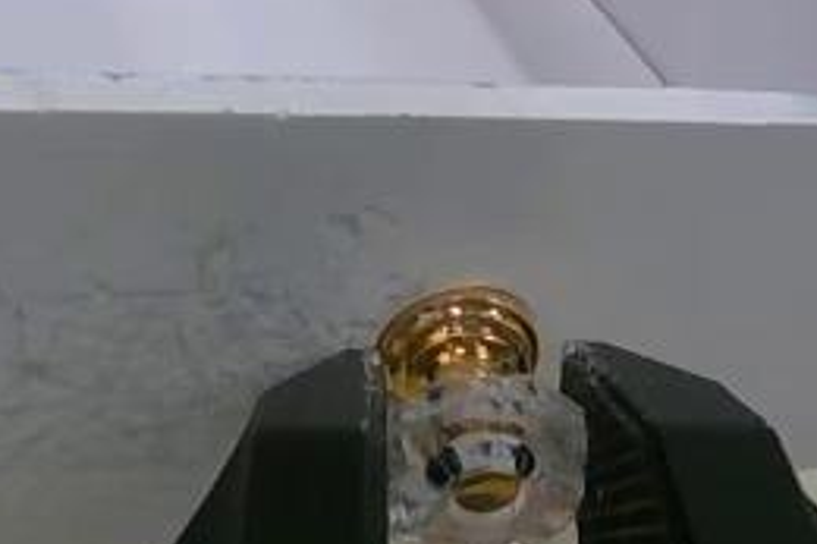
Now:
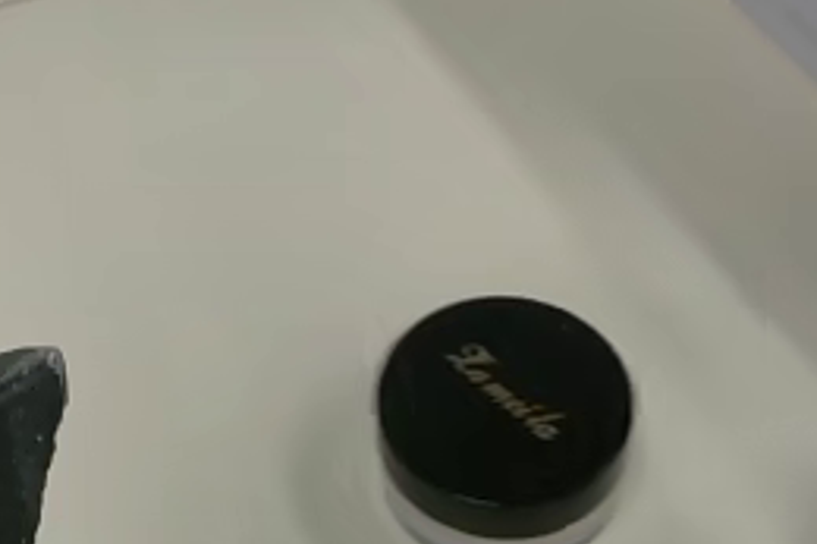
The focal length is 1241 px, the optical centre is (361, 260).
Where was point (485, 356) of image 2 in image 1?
out of view
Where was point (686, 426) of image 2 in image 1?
out of view
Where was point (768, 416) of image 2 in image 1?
out of view
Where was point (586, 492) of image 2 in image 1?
out of view
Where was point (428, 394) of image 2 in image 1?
out of view
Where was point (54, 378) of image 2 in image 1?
on the gripper
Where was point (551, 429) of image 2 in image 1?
out of view
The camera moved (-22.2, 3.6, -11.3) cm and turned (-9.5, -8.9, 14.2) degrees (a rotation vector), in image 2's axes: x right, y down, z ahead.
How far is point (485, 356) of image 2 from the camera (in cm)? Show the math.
Match in image 1: out of view, so can't triangulate
Depth: about 26.0 cm
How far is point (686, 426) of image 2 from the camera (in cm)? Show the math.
Match in image 1: out of view, so can't triangulate
Depth: about 27.3 cm
